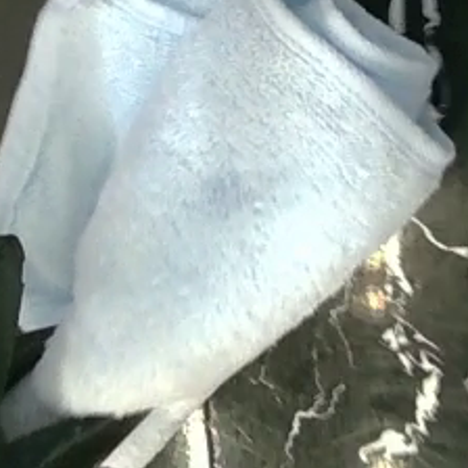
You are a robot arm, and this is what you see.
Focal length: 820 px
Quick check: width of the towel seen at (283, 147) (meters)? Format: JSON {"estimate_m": 0.071}
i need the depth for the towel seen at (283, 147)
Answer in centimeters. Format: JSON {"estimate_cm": 20.8}
